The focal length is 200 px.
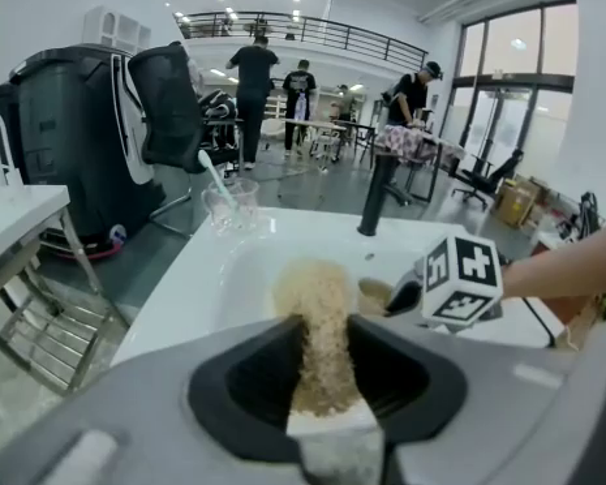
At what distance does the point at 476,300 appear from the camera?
0.518 ft

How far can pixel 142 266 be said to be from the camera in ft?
2.818

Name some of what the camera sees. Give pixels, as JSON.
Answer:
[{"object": "scrubber", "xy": [318, 313]}]

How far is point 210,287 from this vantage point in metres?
0.272

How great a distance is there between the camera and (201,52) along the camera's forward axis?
3.587 m

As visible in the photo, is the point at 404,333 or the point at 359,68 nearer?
the point at 404,333

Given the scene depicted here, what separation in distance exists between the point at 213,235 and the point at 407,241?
415 mm

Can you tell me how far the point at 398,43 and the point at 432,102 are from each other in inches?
81.89

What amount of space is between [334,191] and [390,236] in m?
1.736

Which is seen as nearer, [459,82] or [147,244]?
[147,244]

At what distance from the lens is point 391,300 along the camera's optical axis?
0.312 metres

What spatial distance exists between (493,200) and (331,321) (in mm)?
4430

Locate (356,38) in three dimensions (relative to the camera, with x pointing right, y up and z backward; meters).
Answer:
(1.401, 5.661, -3.660)

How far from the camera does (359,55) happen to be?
3815mm

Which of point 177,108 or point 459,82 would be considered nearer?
point 177,108

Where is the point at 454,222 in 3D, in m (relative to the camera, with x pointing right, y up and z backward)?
(1.667, 0.188, -1.820)

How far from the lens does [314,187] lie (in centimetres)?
209.0

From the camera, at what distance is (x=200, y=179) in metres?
1.807
